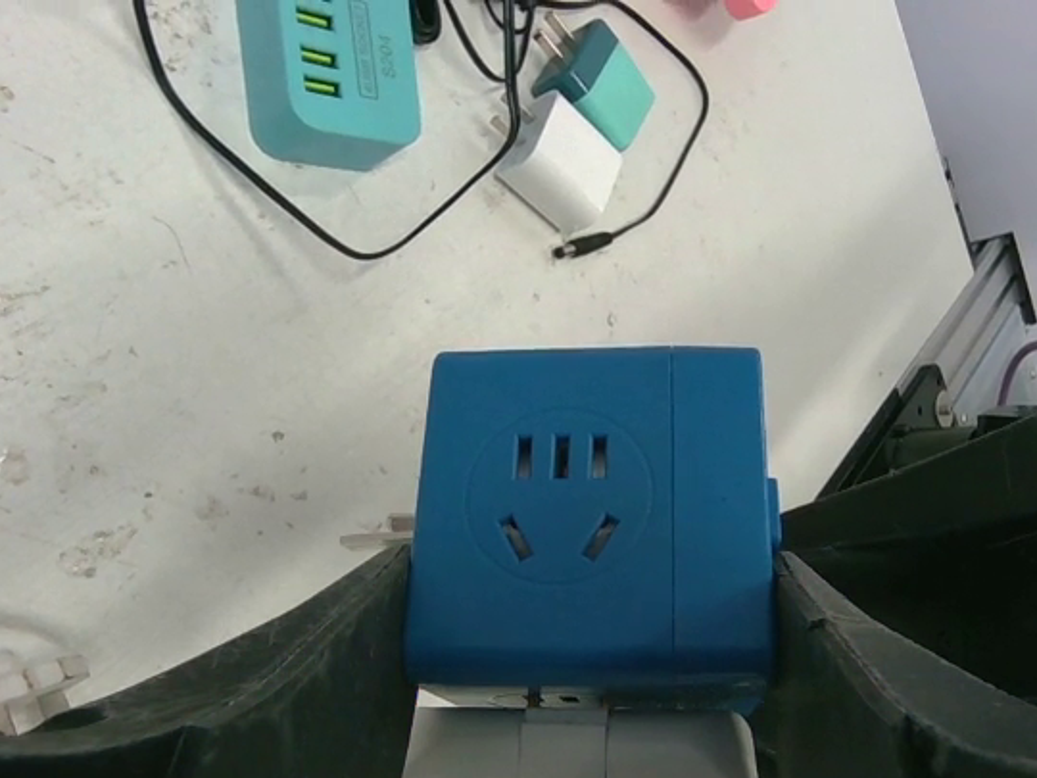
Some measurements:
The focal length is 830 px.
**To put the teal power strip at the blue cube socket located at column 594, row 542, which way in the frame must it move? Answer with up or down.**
Down.

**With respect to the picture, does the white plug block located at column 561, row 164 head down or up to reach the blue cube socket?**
Down.

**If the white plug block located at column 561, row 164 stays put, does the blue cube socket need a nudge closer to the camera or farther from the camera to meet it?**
Farther.

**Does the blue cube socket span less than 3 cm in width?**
No.

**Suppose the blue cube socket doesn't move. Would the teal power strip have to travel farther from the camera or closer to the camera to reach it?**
Closer.

